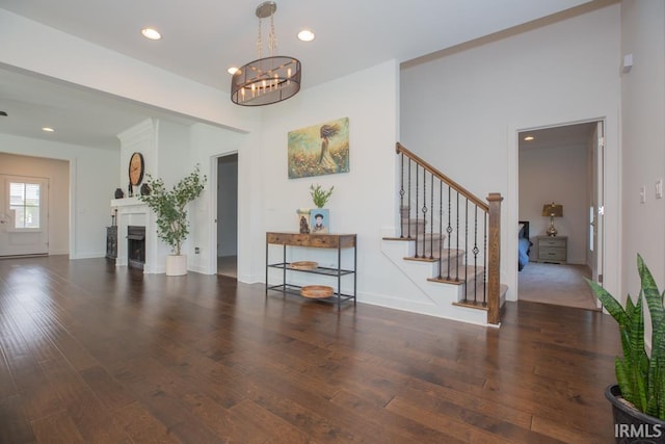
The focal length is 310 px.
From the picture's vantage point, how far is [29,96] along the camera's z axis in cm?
459

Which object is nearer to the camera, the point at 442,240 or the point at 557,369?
the point at 557,369

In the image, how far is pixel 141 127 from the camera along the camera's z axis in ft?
20.1

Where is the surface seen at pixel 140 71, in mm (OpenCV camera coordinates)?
(-2170, -1705, 3473)

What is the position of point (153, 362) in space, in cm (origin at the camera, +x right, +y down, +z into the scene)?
(-121, 95, 208)

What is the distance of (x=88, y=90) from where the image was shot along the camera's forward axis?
3.17 m

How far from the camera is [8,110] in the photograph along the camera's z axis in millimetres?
5242

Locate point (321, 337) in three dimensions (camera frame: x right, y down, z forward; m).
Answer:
(-0.09, 0.96, 2.54)

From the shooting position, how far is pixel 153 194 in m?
5.64

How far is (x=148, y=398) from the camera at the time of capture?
1652 mm

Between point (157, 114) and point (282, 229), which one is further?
point (157, 114)

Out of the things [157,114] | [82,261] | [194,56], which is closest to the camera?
[194,56]

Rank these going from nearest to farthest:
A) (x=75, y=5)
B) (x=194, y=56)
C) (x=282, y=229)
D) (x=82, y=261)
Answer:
(x=75, y=5)
(x=194, y=56)
(x=282, y=229)
(x=82, y=261)

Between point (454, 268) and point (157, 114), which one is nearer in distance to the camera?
point (454, 268)

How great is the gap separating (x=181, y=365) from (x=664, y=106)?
362cm

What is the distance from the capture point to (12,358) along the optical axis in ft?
6.93

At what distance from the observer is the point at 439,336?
8.41 ft

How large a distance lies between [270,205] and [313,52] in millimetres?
2177

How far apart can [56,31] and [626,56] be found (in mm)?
5278

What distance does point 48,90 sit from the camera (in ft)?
14.4

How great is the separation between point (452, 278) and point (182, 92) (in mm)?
3900

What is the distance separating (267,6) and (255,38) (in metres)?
0.56

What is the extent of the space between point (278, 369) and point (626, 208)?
3.44 metres
